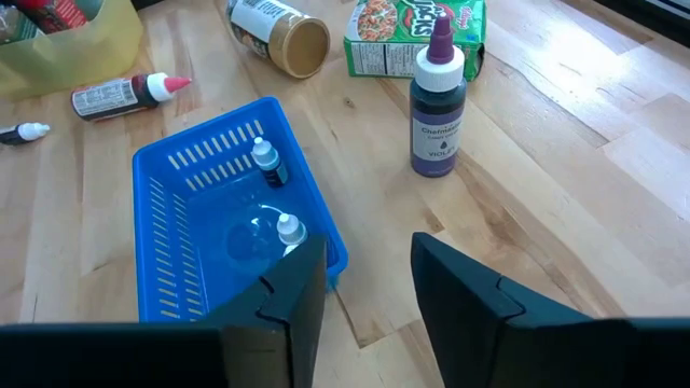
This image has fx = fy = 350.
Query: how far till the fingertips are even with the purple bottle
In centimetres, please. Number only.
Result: 11.4
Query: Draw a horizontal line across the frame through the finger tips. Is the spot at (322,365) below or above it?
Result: below
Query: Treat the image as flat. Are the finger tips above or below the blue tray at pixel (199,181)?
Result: below
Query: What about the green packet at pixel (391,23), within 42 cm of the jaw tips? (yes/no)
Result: yes
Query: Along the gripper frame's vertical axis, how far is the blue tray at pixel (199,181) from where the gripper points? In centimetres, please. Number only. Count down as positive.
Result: 3.7
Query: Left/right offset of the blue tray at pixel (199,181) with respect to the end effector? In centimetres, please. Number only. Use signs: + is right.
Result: -12.8
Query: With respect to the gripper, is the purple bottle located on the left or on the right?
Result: right
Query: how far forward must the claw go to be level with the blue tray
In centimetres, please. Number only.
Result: 17.4
